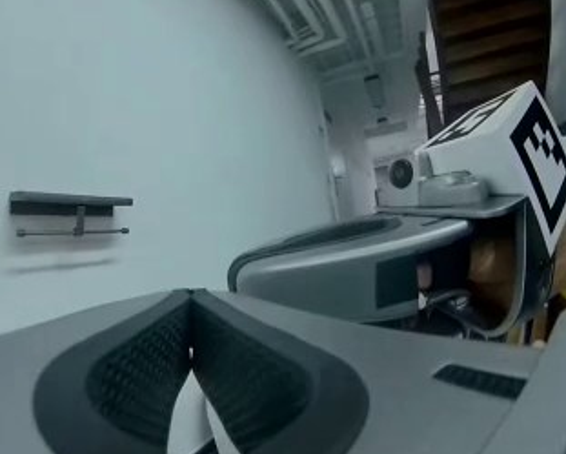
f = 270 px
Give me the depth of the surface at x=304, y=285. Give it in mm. Roughly 118 millimeters.
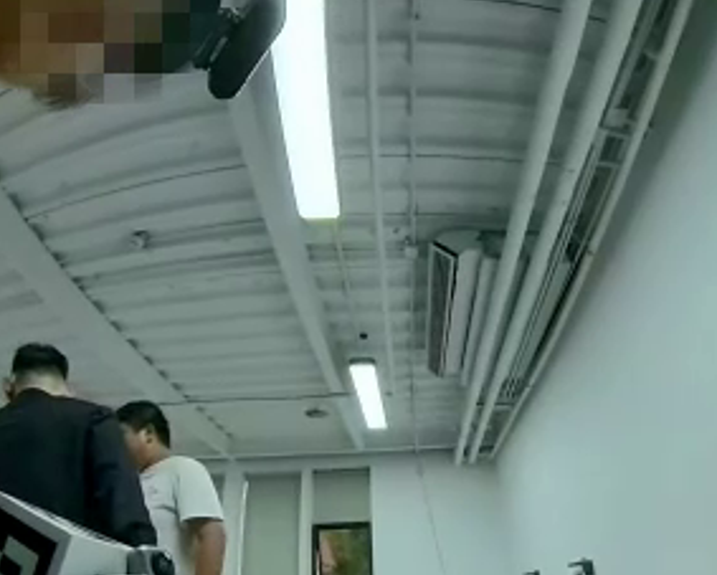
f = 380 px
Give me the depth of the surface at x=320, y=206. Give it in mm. Roughly 1801 millimeters.
